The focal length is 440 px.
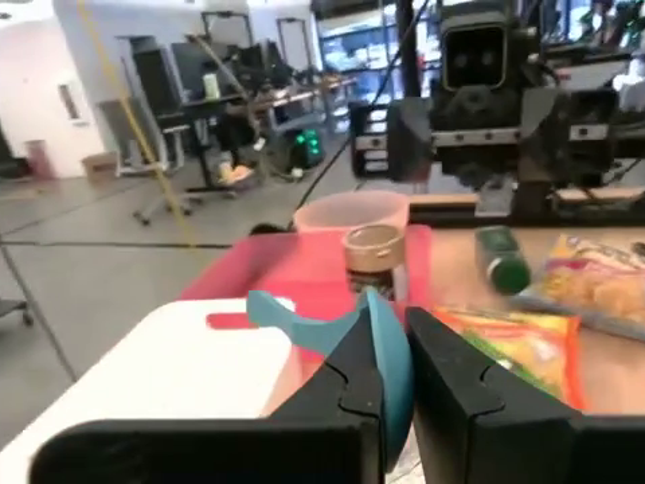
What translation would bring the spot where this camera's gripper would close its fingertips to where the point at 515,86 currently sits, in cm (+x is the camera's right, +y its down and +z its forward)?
(12.1, -13.1, 19.5)

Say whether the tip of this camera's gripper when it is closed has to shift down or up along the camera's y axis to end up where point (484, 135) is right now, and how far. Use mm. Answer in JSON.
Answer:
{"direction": "up", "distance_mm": 94}

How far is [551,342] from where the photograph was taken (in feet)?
1.12

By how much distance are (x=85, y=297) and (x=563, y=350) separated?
2.94m

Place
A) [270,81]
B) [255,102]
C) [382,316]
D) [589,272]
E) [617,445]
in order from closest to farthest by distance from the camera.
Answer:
[617,445] → [382,316] → [589,272] → [255,102] → [270,81]

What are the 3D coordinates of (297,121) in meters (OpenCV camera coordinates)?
(-0.271, -1.361, 4.967)

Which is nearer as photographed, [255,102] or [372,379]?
[372,379]

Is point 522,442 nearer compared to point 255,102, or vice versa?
point 522,442

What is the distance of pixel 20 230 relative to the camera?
437.8 cm

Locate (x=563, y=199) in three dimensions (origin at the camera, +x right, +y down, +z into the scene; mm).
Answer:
(371, -65, 644)

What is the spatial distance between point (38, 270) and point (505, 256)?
3.68m

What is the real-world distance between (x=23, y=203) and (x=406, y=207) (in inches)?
229.40

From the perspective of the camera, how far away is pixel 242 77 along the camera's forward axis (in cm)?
443.1

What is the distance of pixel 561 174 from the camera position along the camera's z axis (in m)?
0.28

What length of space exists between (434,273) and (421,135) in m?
0.30

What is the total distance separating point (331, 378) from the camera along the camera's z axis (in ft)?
0.23

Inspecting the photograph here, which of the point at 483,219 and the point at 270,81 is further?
the point at 270,81

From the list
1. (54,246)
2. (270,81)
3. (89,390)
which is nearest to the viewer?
(89,390)

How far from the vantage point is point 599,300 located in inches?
14.88

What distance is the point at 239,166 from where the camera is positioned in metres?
4.59

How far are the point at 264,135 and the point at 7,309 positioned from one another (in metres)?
2.81

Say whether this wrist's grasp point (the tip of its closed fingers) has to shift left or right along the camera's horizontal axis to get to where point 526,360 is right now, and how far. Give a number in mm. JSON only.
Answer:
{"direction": "right", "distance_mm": 138}

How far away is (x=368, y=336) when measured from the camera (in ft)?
0.28

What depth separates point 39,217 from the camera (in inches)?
186.98

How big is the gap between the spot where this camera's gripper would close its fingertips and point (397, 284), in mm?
285

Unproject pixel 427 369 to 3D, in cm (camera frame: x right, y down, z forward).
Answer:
(1.9, 2.2, 7.6)

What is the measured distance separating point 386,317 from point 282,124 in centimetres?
493.3
